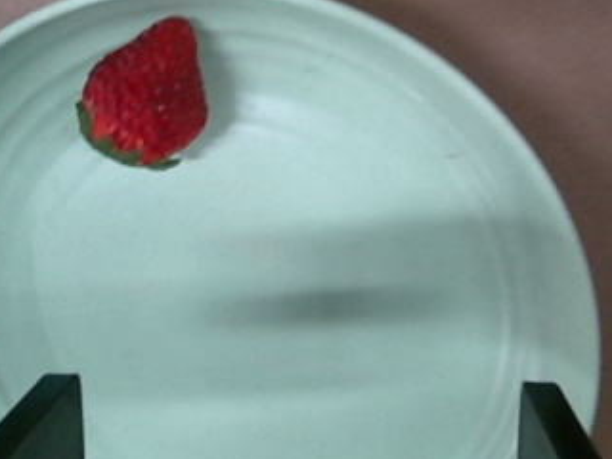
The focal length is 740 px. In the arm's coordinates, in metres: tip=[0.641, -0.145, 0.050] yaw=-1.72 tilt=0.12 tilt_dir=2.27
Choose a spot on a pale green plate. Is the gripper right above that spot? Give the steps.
Pale green plate: pixel (534, 249)
Going straight down, the gripper lands at: (326, 326)
Gap right in the picture ≈ 0.055 m
Gap up in the picture ≈ 0.030 m
Picture right, in the arm's axes = (cos(yaw), sin(yaw)) = (cos(-1.72), sin(-1.72)) = (-0.149, -0.989)
Picture up, in the arm's axes = (-sin(yaw), cos(yaw)) = (0.989, -0.149)
Move = gap right * picture right + gap up * picture up = 0.055 * (-0.149, -0.989) + 0.030 * (0.989, -0.149) = (0.021, -0.059) m
Target = tip + move = (0.641, -0.145) + (0.021, -0.059) = (0.662, -0.204) m
Distance to move = sqrt(0.021^2 + (-0.059)^2) = 0.063 m
Lined up (within 0.02 m)? 0.063 >= 0.02, so no
